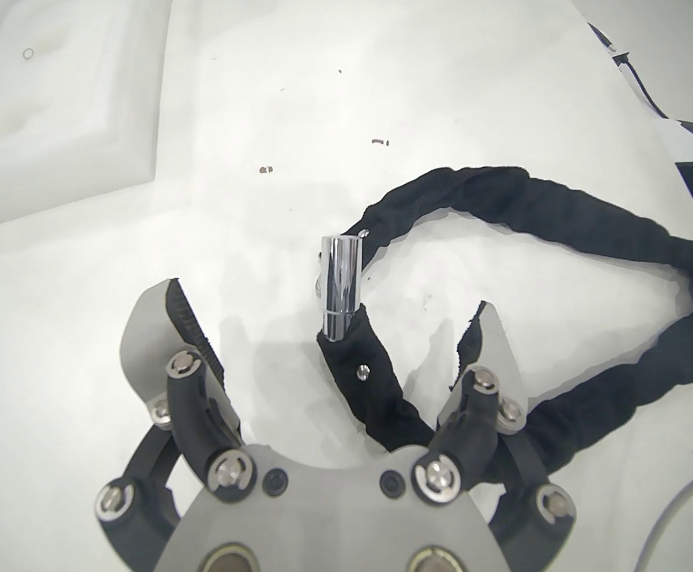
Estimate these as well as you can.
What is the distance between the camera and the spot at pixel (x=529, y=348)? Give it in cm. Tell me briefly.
About 14.6 cm from the camera.
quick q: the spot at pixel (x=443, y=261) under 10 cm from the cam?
No
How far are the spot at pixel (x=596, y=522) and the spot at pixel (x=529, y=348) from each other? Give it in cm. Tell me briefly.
Looks like 8.7 cm.
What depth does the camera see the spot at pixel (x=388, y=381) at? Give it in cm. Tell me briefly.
The spot at pixel (x=388, y=381) sits about 12.6 cm away.
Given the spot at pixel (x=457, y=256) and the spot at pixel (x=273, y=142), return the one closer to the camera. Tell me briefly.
I'd say the spot at pixel (x=457, y=256).
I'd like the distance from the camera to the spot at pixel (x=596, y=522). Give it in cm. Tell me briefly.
12.0 cm or so.
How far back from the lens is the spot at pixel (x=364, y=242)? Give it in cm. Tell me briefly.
Approximately 14.7 cm.
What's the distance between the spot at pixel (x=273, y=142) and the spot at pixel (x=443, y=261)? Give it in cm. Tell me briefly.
It's about 14.3 cm.
